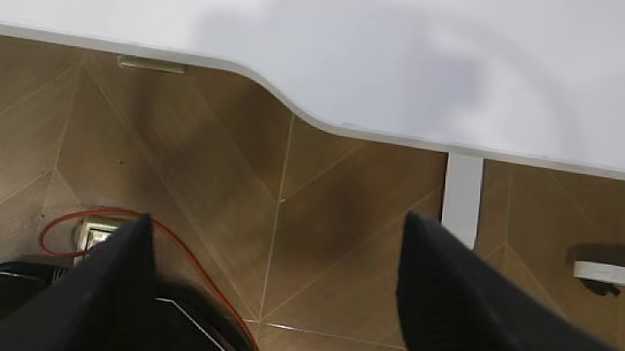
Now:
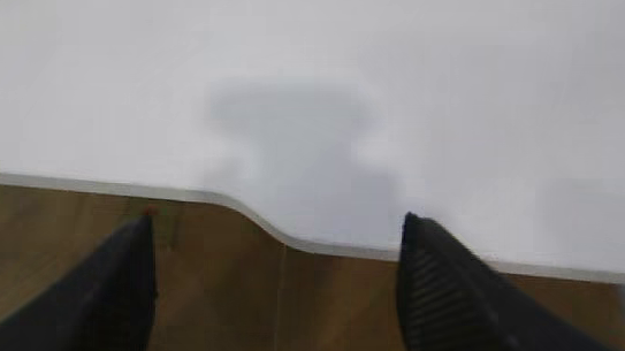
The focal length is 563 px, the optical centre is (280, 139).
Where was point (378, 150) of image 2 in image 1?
[425, 15]
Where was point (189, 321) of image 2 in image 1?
[201, 140]
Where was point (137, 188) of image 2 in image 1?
[137, 48]
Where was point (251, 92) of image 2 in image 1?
out of view
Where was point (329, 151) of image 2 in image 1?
[366, 14]
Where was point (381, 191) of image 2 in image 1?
[423, 68]
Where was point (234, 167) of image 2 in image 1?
[250, 29]
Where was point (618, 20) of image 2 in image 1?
out of view
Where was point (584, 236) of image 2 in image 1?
out of view
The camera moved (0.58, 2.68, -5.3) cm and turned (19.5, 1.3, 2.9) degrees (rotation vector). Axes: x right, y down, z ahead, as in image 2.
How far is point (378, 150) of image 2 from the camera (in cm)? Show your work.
Same point in image 1: (425, 15)
Lens distortion: small
With the camera's turn undone = (425, 15) rotated by (-19.5, -1.3, -2.9) degrees = (407, 202)
Disparity in y = 202 - 150 = 52 px
Pixels from centre = 202 - 139 = 63 px
Depth = (focal length * move down - pixels from centre * move ahead) / disparity = (563 * 2.68 - 63 * (-5.3)) / 52 = (1508.84 - (-333.9)) / 52 = 1842.74 / 52 = 35.4 cm
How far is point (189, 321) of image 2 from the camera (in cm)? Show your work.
Same point in image 1: (201, 140)
Lens distortion: small
With the camera's turn undone = (201, 140) rotated by (-19.5, -1.3, -2.9) degrees = (188, 345)
Disparity in y = 345 - 321 = 24 px
Pixels from centre = 345 - 139 = 206 px
Depth = (focal length * move down - pixels from centre * move ahead) / disparity = (563 * 2.68 - 206 * (-5.3)) / 24 = (1508.84 - (-1091.8)) / 24 = 2600.64 / 24 = 108.4 cm
